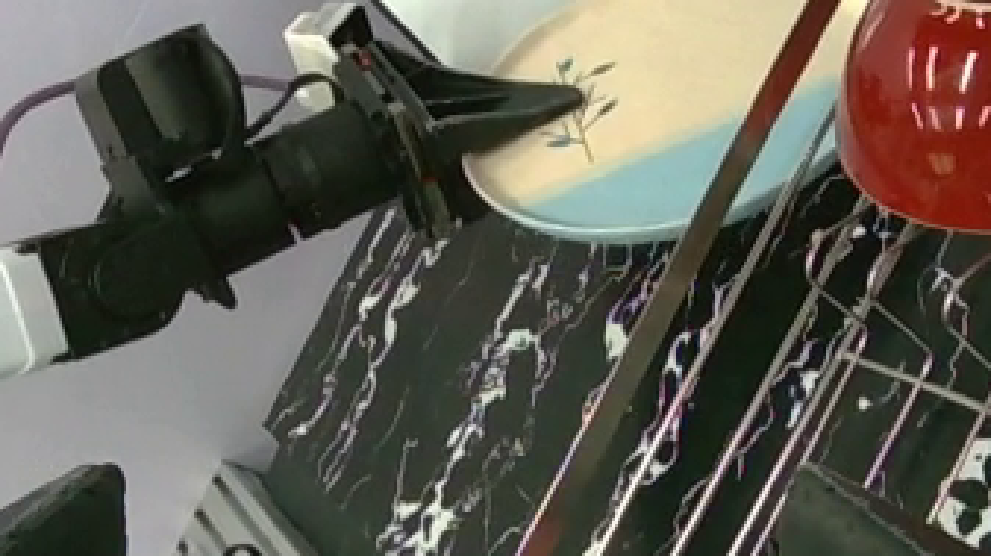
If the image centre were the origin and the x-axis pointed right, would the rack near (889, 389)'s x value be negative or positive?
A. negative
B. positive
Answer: B
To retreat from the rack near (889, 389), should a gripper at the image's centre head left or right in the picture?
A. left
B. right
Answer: A
